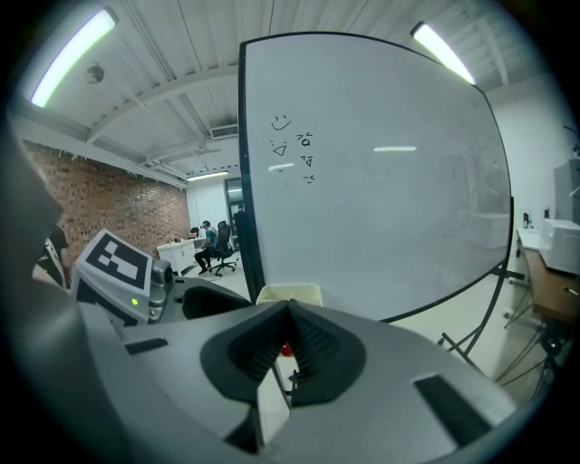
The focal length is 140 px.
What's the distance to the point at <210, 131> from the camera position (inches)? About 70.3 in
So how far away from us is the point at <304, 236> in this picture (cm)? About 26.9 cm
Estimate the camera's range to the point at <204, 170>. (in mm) About 3221 mm
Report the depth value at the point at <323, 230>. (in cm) About 26.4 cm
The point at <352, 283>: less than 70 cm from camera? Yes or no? Yes
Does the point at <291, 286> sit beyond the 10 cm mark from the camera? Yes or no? Yes
